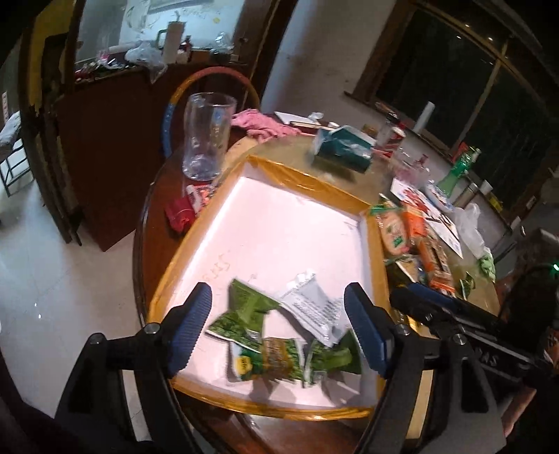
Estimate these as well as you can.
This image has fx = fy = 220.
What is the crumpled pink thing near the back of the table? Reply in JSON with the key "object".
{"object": "cloth"}
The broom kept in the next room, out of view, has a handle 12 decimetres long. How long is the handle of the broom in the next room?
12 decimetres
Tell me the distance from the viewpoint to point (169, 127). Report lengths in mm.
About 966 millimetres.
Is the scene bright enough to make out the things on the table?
Yes, the table and the things on it are lit well enough to see clearly.
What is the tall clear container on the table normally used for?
It is normally used for holding and pouring drinks such as water.
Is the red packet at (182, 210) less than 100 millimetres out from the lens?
No.
